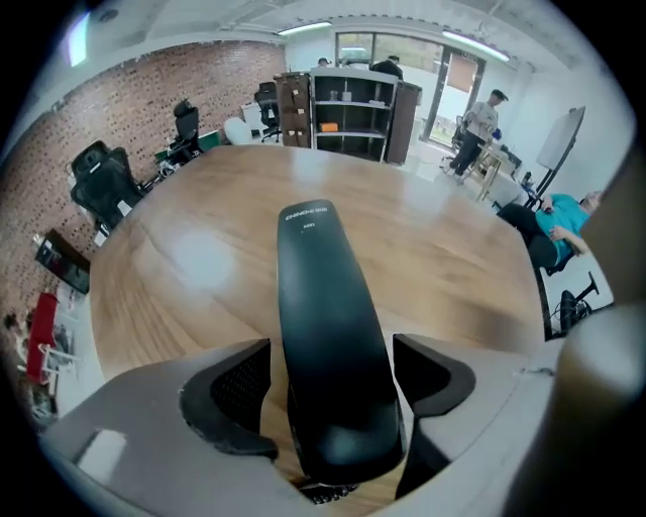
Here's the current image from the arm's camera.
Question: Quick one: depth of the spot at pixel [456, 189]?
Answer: approx. 150.4 cm

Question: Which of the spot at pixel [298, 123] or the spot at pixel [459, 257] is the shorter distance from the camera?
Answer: the spot at pixel [459, 257]

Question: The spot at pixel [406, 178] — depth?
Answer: approx. 21.9 cm

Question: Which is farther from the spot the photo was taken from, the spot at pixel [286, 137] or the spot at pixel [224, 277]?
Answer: the spot at pixel [286, 137]

